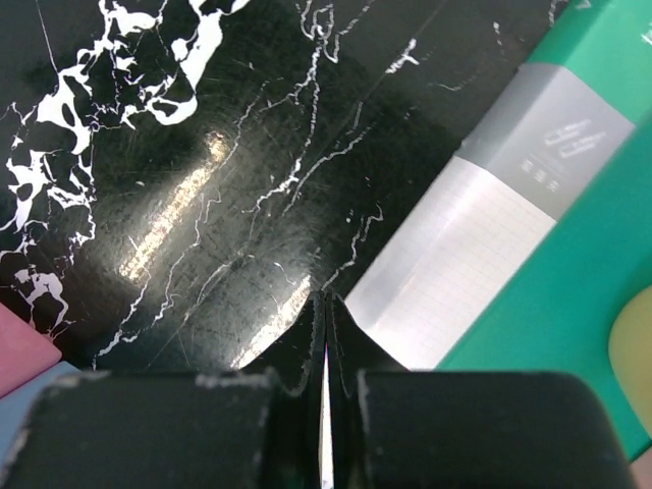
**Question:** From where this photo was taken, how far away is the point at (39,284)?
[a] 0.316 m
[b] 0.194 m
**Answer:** b

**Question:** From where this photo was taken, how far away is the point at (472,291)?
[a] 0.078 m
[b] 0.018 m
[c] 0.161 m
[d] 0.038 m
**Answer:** c

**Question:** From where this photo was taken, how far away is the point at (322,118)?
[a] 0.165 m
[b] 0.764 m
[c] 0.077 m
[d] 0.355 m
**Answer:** a

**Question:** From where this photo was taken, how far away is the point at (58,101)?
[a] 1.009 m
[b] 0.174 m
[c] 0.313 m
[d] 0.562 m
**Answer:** b

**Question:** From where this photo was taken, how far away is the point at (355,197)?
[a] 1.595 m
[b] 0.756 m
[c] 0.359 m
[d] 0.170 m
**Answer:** d

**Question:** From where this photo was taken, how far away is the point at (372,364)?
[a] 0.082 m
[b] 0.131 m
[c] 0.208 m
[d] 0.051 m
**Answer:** a

